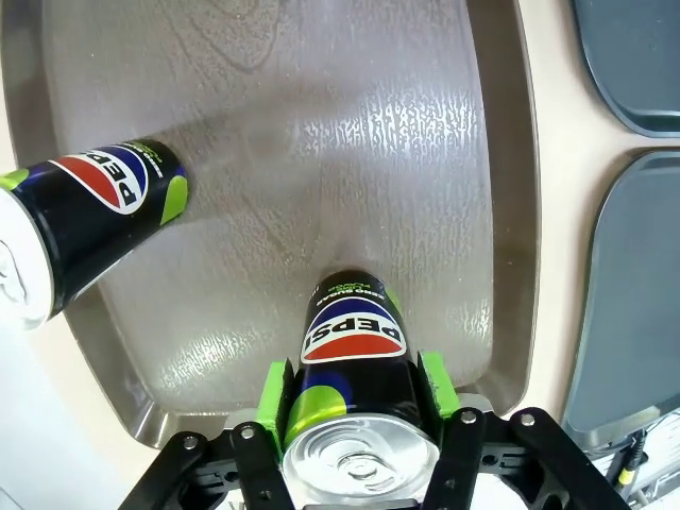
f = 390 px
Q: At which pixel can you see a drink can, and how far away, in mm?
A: column 355, row 344, 133 mm
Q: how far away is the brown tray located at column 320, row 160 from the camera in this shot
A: Roughly 194 mm.
